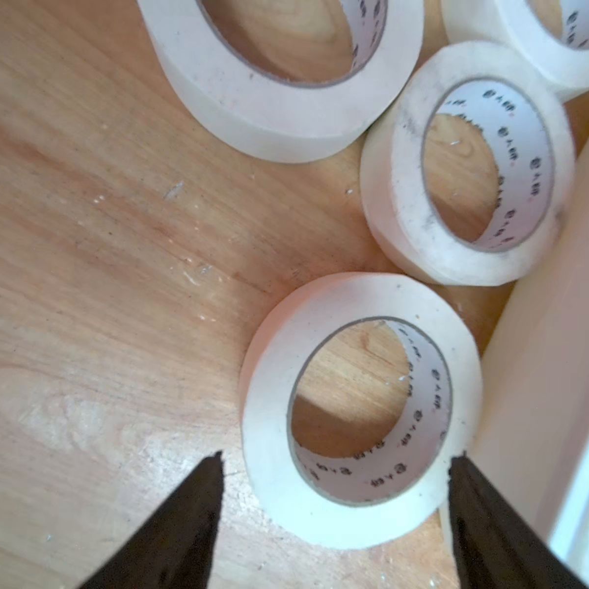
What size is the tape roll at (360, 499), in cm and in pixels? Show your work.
Actual size ≈ 11.7 cm
Edge pixels: (353, 273), (371, 545)
Apparent size = √((371 - 353)² + (545 - 273)²) = 273 px
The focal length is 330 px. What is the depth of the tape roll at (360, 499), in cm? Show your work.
Distance = focal length × actual size / apparent size = 330 × 11.7 / 273 = 14.1 cm
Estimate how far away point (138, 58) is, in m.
0.145
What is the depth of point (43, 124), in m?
0.135
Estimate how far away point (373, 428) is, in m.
0.189
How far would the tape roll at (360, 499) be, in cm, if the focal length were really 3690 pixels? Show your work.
Distance = focal length × actual size / apparent size = 3690 × 11.7 / 273 = 158.1 cm
